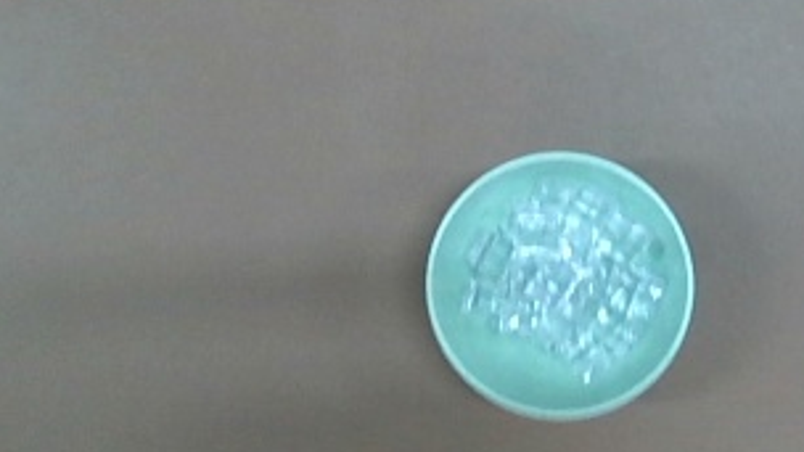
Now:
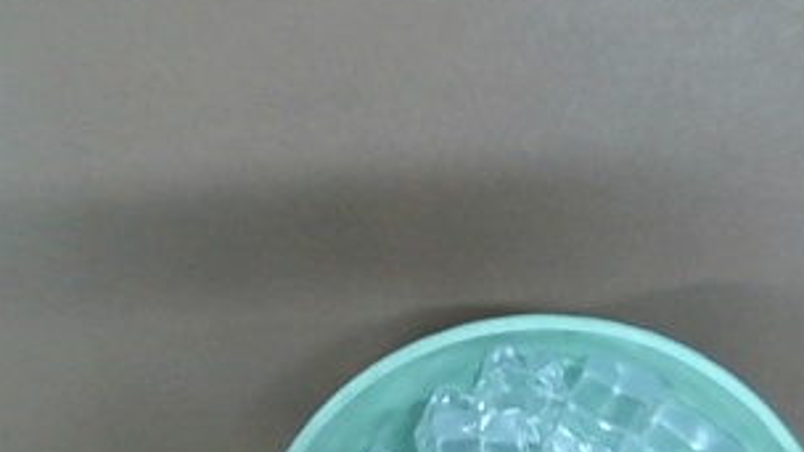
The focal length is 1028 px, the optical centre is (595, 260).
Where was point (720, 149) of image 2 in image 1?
[655, 92]
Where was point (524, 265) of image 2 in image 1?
[558, 145]
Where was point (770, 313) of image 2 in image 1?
[678, 174]
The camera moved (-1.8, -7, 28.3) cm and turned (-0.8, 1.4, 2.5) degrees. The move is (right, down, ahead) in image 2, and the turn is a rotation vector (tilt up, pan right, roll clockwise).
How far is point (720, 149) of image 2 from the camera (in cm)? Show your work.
In image 1: (655, 92)
Lens distortion: small
Without the rotation = (655, 92) rotated by (0.8, -1.4, -2.5) degrees = (622, 75)
Parallax in x = 622 − 720 = -98 px
Pixels from centre = 622 − 595 = 27 px
Depth = (focal length × move right − pixels from centre × move ahead) / parallax = (1028 × (-1.8) − 27 × 28.3) / (-98) = (-1850.4 − 764.1) / (-98) = -2614.5 / (-98) = 26.7 cm
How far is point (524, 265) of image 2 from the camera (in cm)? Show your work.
In image 1: (558, 145)
Lens distortion: small
Without the rotation = (558, 145) rotated by (0.8, -1.4, -2.5) degrees = (527, 133)
Parallax in y = 133 − 265 = -132 px
Pixels from centre = 133 − 260 = -127 px
Depth = (focal length × move down − pixels from centre × move ahead) / parallax = (1028 × (-7) − (-127) × 28.3) / (-132) = (-7196 − (-3594.1)) / (-132) = -3601.9 / (-132) = 27.3 cm
